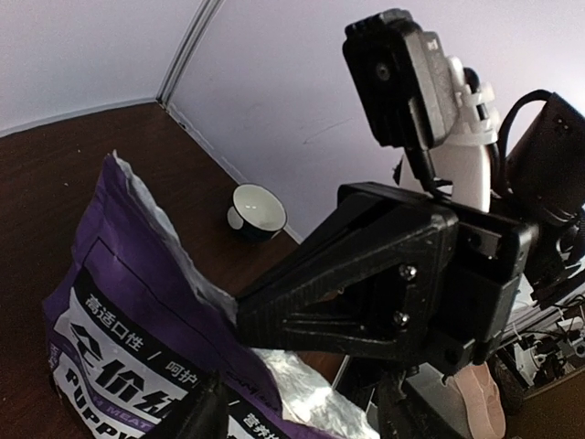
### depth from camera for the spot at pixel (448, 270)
About 0.115 m.

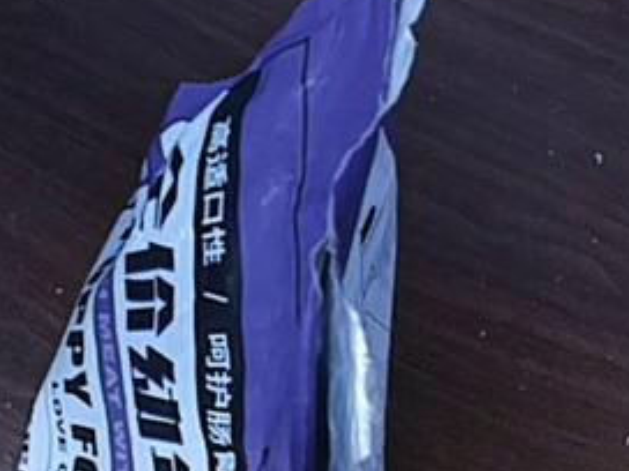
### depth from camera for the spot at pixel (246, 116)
About 0.186 m.

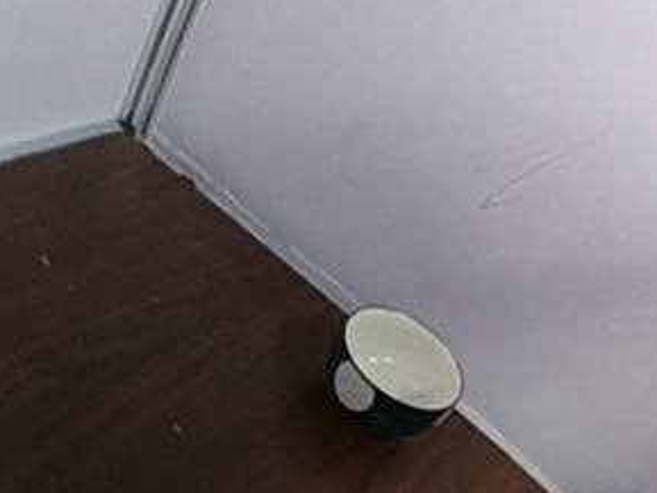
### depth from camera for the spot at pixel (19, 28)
About 0.633 m.

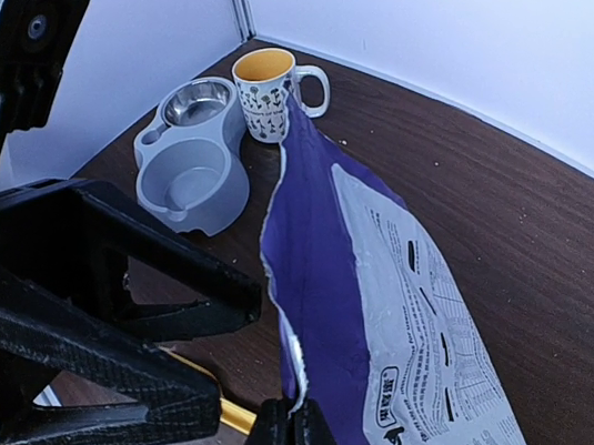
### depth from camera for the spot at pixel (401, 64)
About 0.614 m.

